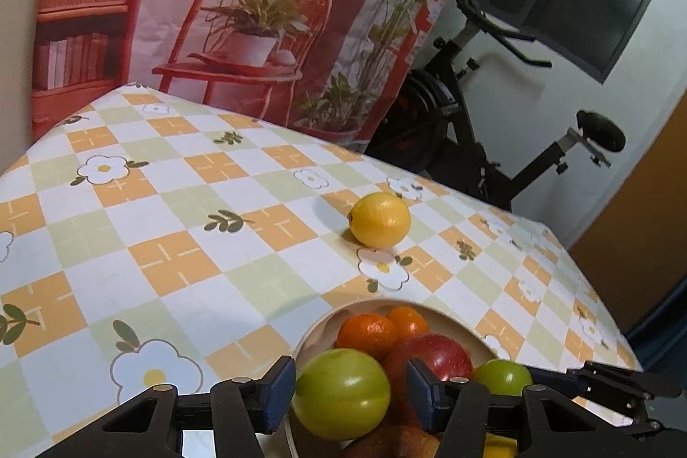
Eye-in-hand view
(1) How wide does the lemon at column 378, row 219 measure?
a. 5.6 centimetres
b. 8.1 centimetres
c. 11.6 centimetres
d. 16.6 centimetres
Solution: a. 5.6 centimetres
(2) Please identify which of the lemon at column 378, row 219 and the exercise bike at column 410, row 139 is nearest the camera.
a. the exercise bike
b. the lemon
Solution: b. the lemon
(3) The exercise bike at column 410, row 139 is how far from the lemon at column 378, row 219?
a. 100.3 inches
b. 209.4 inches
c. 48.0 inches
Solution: c. 48.0 inches
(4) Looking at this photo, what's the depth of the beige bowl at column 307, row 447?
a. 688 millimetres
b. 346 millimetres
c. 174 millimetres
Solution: c. 174 millimetres
